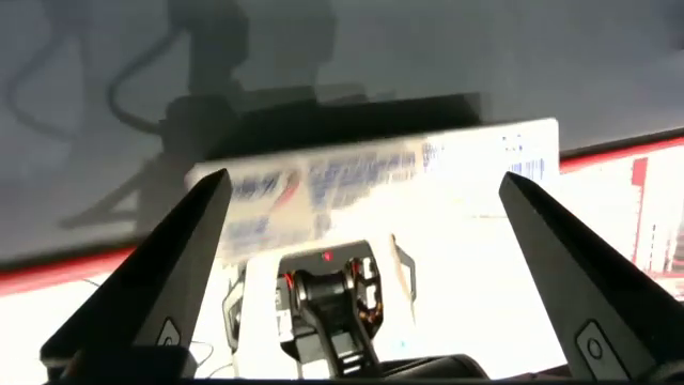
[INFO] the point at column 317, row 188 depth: 157 millimetres.
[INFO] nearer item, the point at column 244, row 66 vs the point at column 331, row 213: The point at column 331, row 213.
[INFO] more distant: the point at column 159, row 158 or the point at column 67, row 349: The point at column 159, row 158.
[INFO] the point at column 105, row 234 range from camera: 184 millimetres.
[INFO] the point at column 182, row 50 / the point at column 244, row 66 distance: 33 millimetres.
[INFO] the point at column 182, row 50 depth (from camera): 184 millimetres.
